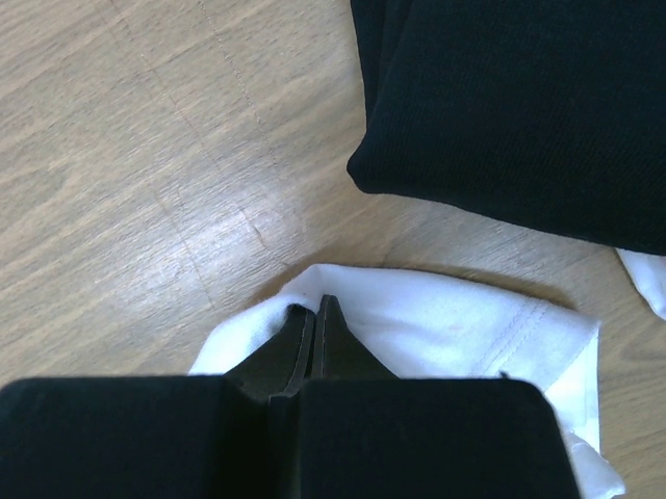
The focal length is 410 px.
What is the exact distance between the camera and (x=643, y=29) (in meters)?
0.061

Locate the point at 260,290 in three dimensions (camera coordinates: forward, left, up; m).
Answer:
(0.158, 0.029, -0.015)

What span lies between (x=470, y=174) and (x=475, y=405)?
0.058m

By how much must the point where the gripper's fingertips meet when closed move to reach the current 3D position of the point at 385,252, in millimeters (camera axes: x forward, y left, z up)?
(2, -24, 19)

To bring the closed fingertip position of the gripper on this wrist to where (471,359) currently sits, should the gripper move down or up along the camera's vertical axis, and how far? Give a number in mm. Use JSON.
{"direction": "down", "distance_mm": 22}

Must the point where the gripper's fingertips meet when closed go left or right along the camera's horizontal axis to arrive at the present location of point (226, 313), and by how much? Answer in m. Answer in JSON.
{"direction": "left", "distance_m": 0.037}

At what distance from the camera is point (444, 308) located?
15.1cm

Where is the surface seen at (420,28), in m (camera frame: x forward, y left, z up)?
(0.077, -0.016, 0.042)

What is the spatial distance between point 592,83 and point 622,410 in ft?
0.488

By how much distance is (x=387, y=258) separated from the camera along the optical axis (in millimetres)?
151

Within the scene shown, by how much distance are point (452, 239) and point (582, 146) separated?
0.080 meters

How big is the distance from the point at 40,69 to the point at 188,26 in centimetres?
5.7

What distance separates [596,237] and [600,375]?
10.3 cm

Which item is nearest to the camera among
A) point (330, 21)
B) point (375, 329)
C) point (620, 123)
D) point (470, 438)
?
point (470, 438)

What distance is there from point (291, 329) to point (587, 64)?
0.085 m

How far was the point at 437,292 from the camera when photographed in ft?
0.491

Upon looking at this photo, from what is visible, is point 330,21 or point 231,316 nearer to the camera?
point 330,21

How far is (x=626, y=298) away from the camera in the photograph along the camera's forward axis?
14.9 centimetres

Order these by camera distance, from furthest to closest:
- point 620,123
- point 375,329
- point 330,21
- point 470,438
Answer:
point 375,329
point 330,21
point 620,123
point 470,438

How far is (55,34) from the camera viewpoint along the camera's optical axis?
0.459ft

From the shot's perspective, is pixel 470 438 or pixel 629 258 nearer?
pixel 470 438

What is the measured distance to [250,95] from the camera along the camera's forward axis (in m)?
0.141

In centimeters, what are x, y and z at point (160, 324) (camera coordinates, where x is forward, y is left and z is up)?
(16.4, 7.1, -3.0)

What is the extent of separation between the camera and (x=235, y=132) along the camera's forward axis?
14.4cm

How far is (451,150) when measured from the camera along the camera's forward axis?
0.079 meters

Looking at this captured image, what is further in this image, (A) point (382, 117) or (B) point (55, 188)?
(B) point (55, 188)

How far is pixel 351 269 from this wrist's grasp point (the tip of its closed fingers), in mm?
18
